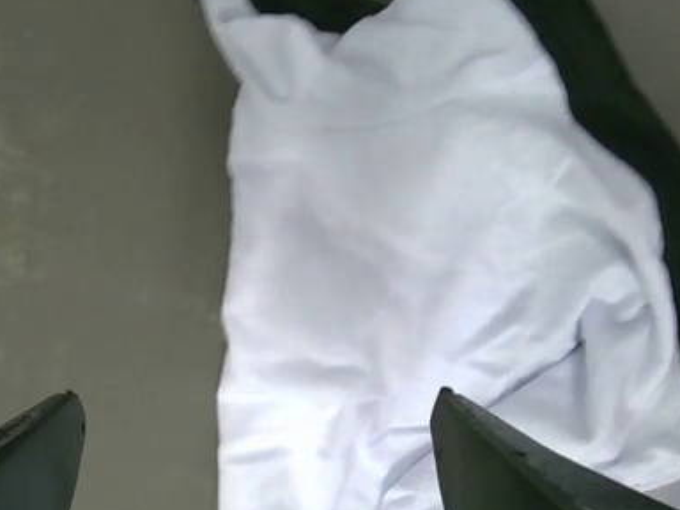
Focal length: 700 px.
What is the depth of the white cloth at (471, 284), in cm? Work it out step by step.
Actual size ~ 13.3 cm
Edges: (224, 296), (667, 276)
Size in pixels = sqrt((667 - 224)**2 + (296 - 276)**2) = 443 px
Distance = focal length * actual size / size in pixels = 700 * 13.3 / 443 = 21.0 cm
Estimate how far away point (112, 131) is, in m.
0.20
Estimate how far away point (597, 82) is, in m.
0.20
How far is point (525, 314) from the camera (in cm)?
21.5
